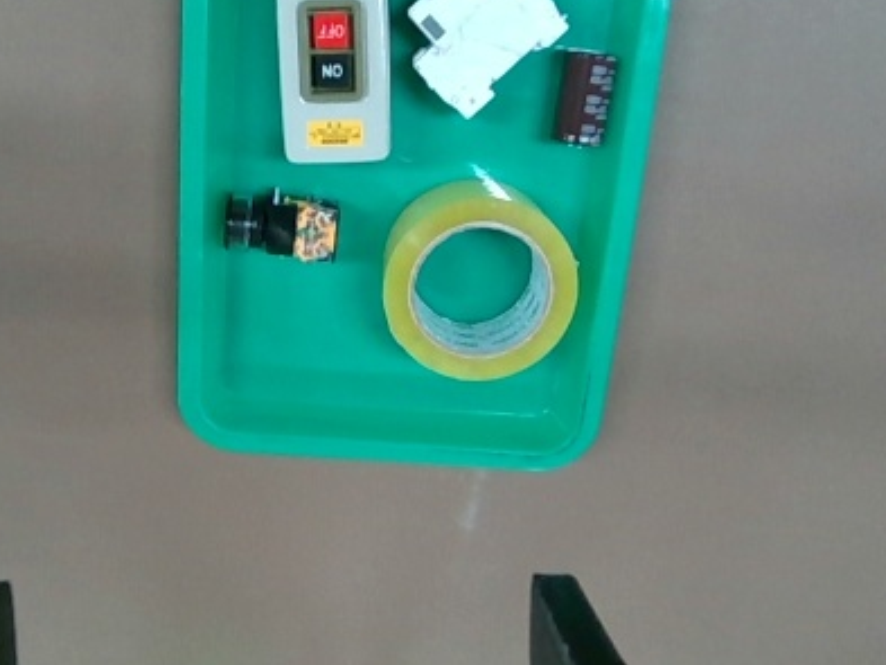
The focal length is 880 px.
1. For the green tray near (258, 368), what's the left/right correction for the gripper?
Left: 3.8 centimeters
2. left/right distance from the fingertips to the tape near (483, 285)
Right: 10.4 centimeters
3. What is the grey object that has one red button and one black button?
An on/off switch box
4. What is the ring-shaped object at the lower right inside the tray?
A roll of tape
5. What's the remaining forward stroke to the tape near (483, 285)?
Approx. 38.4 centimeters
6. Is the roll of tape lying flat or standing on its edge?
Lying flat
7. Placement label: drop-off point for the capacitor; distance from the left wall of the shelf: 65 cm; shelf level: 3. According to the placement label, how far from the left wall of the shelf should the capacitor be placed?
The capacitor should be placed 65 cm from the left wall of the shelf.
